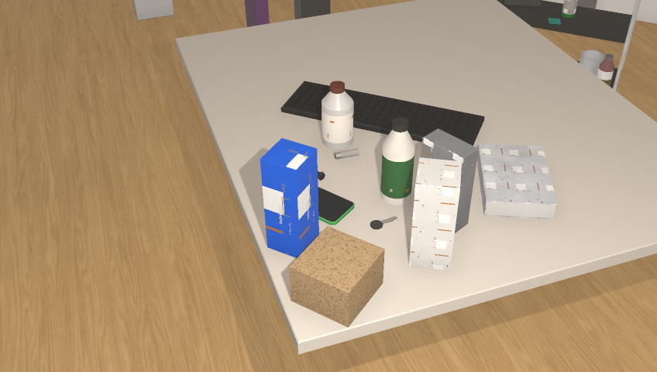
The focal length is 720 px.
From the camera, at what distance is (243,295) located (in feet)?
6.88

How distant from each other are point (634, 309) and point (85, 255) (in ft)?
5.37

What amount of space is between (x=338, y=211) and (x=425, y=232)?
21.4 cm

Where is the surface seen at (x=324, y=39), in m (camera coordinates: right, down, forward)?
(-0.011, -0.388, 1.915)

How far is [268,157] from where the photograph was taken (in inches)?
45.68

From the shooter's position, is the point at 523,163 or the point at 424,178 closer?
the point at 424,178

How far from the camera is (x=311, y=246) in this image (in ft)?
3.81

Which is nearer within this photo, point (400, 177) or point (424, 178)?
point (424, 178)

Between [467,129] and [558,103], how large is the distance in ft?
0.87

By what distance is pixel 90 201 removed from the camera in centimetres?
245.0

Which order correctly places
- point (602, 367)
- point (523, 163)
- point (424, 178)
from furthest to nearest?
point (602, 367)
point (523, 163)
point (424, 178)

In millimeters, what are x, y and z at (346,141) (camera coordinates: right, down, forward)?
(38, -93, 1510)

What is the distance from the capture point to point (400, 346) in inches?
76.45

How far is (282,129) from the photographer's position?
5.170 feet

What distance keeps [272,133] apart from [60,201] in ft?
3.94

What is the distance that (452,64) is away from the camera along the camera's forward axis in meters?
1.80

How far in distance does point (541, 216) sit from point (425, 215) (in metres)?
0.29

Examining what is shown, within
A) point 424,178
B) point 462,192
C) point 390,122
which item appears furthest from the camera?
point 390,122

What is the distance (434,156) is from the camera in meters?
1.24

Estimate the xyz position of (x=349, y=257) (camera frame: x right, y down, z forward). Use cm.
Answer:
(3.4, 11.3, 114.1)

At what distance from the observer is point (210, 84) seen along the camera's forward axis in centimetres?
173.7

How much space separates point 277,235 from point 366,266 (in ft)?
0.64
